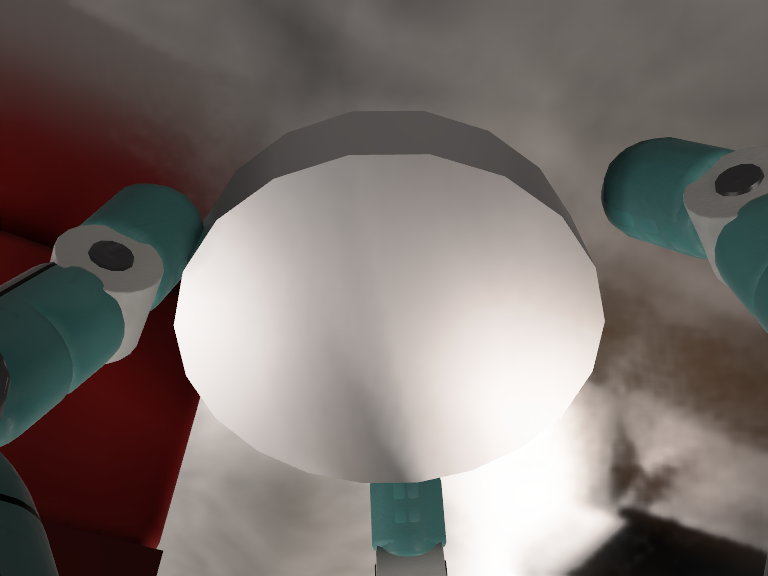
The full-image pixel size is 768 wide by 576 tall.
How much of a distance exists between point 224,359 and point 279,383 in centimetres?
1.0

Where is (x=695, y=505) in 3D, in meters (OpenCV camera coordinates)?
(0.134, 0.093, 0.283)

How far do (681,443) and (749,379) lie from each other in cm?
3.8

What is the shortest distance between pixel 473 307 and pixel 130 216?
2.07 inches

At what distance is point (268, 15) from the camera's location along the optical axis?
16.2 centimetres

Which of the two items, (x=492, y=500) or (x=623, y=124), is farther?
(x=492, y=500)

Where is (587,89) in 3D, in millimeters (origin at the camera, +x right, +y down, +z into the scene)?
(54, -53, 175)

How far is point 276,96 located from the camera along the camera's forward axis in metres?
0.17

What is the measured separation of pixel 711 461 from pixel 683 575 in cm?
8.4

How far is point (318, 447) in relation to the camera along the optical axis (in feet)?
0.40

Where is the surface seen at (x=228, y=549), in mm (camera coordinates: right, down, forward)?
(-69, 117, 294)

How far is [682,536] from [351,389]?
0.25 m

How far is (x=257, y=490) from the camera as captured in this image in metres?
0.27

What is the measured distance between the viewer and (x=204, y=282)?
0.10 metres

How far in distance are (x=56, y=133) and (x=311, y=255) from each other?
0.12m

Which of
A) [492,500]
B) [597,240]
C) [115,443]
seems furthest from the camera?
[492,500]

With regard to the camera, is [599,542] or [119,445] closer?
[119,445]

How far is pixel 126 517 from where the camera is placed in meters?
0.14

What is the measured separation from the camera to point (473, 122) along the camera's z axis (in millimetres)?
179

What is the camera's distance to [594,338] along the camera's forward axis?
10.8 centimetres

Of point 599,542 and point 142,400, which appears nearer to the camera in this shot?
point 142,400

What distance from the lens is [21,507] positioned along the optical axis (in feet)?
0.19

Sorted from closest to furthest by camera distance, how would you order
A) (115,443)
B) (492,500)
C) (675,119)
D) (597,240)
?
(115,443)
(675,119)
(597,240)
(492,500)
